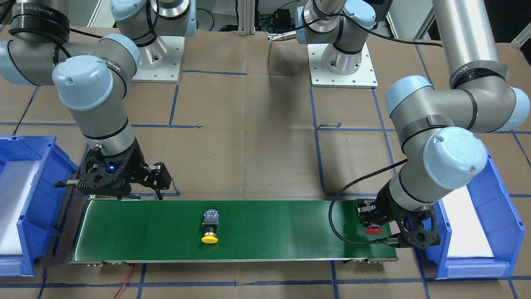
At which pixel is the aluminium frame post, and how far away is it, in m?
(246, 8), 1.089 m
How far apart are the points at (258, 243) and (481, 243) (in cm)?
61.3
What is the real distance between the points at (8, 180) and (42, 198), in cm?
17.2
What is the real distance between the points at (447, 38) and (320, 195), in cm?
51.0
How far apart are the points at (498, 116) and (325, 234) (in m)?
0.443
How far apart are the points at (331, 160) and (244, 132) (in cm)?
29.8
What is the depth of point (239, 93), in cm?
104.4
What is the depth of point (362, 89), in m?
1.086
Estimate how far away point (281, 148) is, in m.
0.941
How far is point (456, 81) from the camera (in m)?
0.502
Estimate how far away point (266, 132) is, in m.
0.964
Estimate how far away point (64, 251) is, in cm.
74.8
